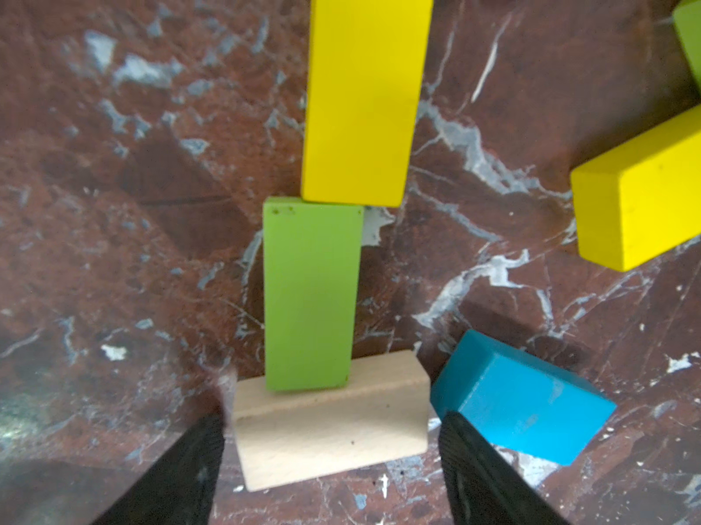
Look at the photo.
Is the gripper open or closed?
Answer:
The gripper is open, with its two fingers apart.
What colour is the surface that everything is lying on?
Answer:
It is reddish brown with pale grey and white streaks.
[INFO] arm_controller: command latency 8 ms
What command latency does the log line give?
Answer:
8 ms
How far back from the lens is the surface at (477, 164)?
Answer:
Somewhere near 89 mm.
what depth is the tan block at (330, 423) at
Answer:
That's 89 mm.
Is the surface at (587, 27) in excess of 53 mm from the lens?
Answer:
yep
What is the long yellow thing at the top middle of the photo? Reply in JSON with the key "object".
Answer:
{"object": "block"}
